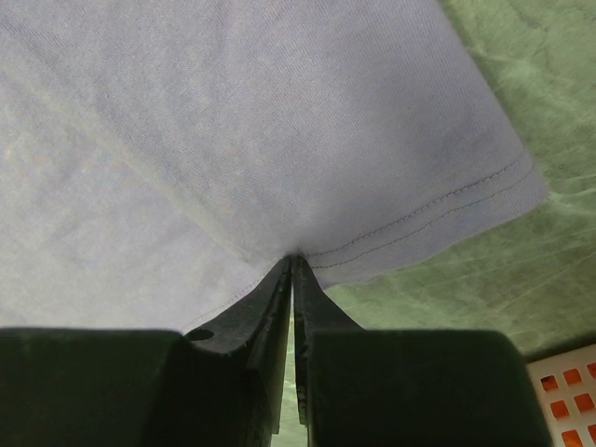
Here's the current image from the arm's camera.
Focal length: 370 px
Can you tell me whether pixel [366, 88] or pixel [169, 316] is closer to the camera? Reply in plain English.
Answer:
For pixel [366, 88] versus pixel [169, 316], closer to the camera is pixel [366, 88].
I need to know which is nearer the camera, pixel [518, 124] or pixel [1, 241]. Reply in plain English.
Answer:
Between pixel [518, 124] and pixel [1, 241], the one closer to the camera is pixel [518, 124].
How far does pixel [381, 287] sit from pixel [169, 316]? Reply in plain English.
Answer:
The distance from pixel [169, 316] to pixel [381, 287] is 11 cm.
Camera distance of pixel [102, 172]? Reply in plain English.
Answer:
The camera sees pixel [102, 172] at a depth of 13 cm.
depth of pixel [143, 175]
Reply in plain English.
Answer:
The distance from the camera to pixel [143, 175] is 13 cm.
Determine whether pixel [381, 287] is located at a distance greater than 30 cm from the camera. True or false?
Answer:
False
